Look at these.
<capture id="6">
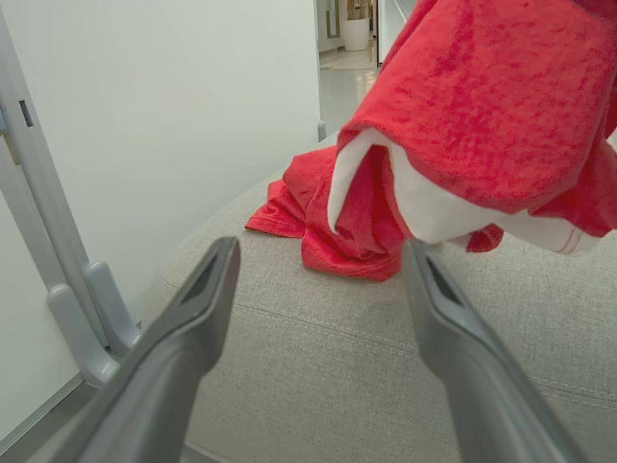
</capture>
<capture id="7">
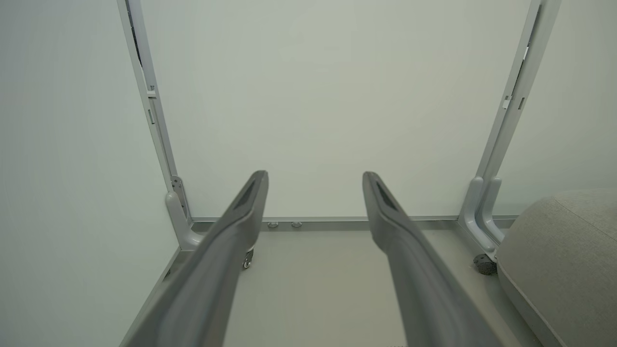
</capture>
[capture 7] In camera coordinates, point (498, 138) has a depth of 0.693 metres.
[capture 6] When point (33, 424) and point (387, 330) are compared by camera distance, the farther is point (33, 424).
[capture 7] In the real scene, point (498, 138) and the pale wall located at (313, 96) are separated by 0.567 metres, point to point.
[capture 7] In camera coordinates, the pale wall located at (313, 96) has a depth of 0.613 metres.
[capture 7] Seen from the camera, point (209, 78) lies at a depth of 0.576 metres.
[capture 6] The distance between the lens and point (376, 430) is 0.320 metres.
